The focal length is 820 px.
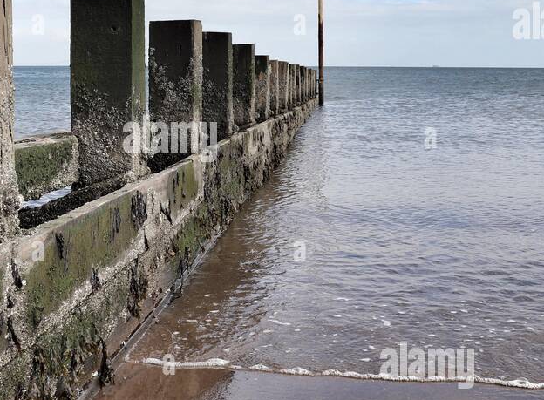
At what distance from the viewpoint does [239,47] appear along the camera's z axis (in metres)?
11.4

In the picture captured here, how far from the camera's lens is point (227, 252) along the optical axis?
269 inches

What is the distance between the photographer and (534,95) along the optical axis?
56.4 metres

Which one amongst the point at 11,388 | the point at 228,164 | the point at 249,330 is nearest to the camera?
the point at 11,388

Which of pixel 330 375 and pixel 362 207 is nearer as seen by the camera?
pixel 330 375

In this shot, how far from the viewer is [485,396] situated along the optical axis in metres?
3.92

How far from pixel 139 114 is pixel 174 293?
1.22 meters

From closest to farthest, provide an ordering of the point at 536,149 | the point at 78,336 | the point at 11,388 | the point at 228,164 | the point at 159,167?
the point at 11,388, the point at 78,336, the point at 159,167, the point at 228,164, the point at 536,149

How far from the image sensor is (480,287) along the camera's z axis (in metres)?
5.82

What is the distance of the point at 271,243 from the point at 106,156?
250 centimetres

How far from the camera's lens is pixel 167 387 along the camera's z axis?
152 inches

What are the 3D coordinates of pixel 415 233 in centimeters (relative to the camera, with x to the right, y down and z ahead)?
(128, 30, 764)

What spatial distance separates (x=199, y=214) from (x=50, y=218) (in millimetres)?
1988

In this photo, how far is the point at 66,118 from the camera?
29729 mm

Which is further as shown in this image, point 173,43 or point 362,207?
point 362,207

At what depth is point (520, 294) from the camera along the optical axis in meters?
5.67

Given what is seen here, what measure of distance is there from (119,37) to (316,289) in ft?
7.06

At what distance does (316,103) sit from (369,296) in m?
30.4

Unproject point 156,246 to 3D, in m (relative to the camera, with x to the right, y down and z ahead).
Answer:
(-0.73, 0.29, 5.09)

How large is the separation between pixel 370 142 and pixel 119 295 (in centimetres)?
1428

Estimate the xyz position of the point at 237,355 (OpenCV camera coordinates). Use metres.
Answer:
(-0.19, 0.82, 4.33)

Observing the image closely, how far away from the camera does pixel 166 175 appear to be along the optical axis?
5.35 m

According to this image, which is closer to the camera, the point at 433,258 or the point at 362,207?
the point at 433,258
